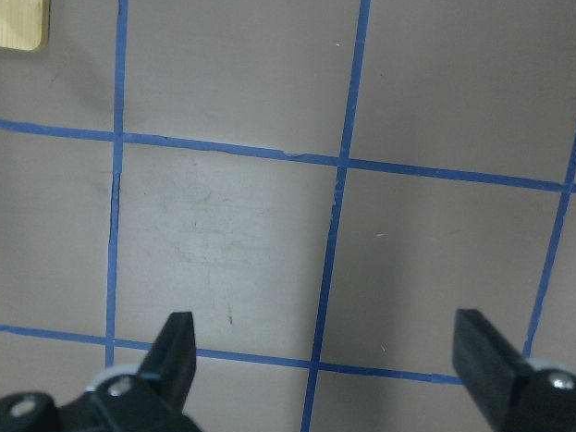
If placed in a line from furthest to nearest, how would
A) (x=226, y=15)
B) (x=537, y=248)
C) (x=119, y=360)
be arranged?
(x=119, y=360) > (x=537, y=248) > (x=226, y=15)

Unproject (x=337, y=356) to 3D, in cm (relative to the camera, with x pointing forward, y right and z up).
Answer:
(49.6, 5.7, -16.1)

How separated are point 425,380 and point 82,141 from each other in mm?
463

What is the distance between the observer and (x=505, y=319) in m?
0.482

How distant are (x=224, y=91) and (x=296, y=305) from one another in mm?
243

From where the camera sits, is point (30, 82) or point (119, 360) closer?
point (30, 82)

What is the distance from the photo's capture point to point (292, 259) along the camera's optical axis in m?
0.474

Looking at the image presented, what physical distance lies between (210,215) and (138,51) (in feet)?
0.592

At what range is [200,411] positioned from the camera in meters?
0.514

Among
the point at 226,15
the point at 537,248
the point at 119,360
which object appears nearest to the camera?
the point at 226,15

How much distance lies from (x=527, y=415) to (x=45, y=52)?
0.502 meters

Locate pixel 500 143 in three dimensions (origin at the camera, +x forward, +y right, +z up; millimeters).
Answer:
(444, 220, 75)

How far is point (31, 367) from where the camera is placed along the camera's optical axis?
50.9cm

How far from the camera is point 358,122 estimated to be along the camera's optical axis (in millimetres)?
443

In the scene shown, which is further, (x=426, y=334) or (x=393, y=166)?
(x=426, y=334)

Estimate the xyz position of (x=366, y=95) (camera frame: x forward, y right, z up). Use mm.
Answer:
(438, 80, 122)

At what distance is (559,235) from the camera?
18.19 inches

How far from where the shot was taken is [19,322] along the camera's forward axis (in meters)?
0.498

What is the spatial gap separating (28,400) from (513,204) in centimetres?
47.1

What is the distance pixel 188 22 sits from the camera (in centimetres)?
42.8

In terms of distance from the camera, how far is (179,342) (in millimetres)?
126

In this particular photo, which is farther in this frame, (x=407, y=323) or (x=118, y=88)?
(x=407, y=323)

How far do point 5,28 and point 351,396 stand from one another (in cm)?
53.7
